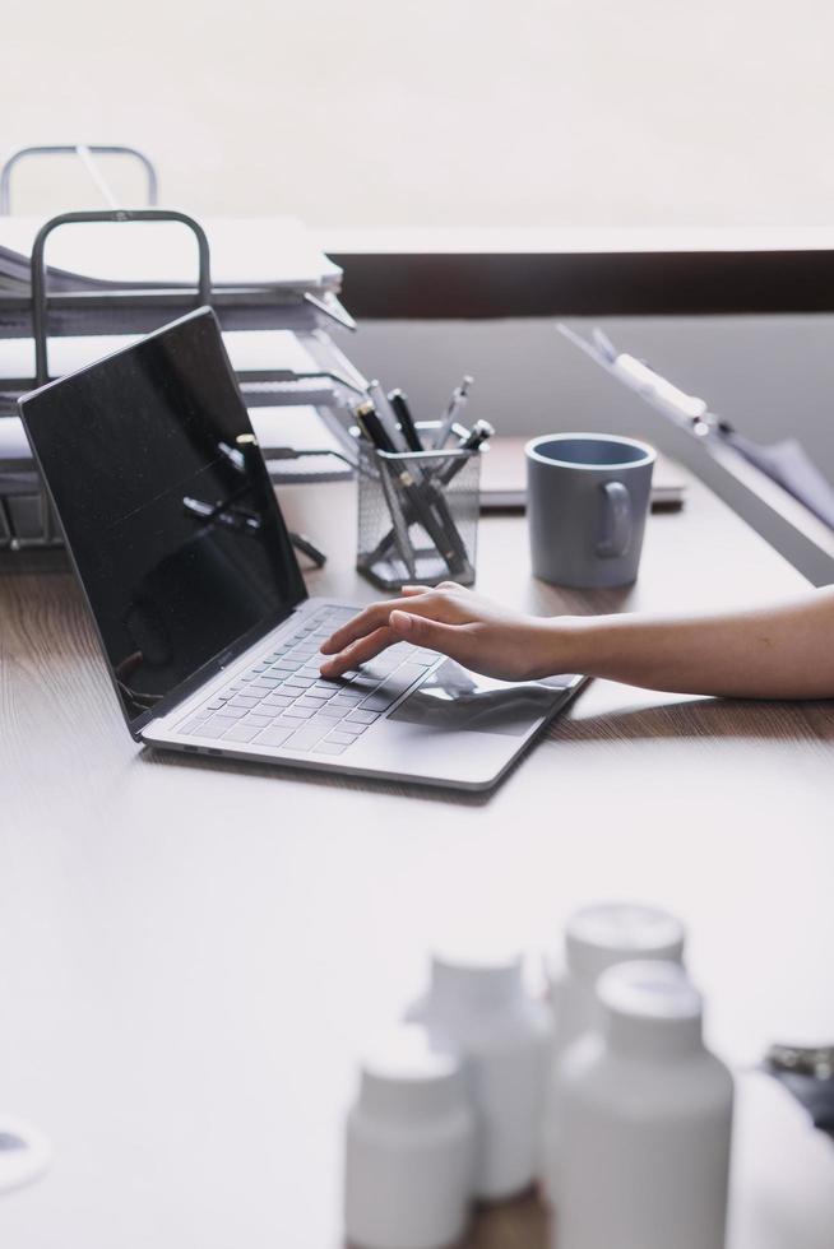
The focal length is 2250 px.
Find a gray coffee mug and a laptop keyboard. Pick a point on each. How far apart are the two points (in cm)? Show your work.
Gray coffee mug: pixel (587, 507), depth ~ 153.1 cm
Laptop keyboard: pixel (307, 695), depth ~ 132.5 cm
Difference across the image ~ 21.7 cm
Depth difference = 153.1 - 132.5 = 20.6 cm
Total distance = sqrt(difference across the image**2 + depth difference**2) = sqrt(21.7**2 + 20.6**2) = 29.9 cm
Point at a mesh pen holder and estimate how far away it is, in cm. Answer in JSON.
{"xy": [417, 516], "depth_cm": 152.1}
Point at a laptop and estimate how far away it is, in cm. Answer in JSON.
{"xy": [237, 588], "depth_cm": 141.0}
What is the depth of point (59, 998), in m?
1.04
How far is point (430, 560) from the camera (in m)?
1.54
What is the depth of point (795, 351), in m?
2.01
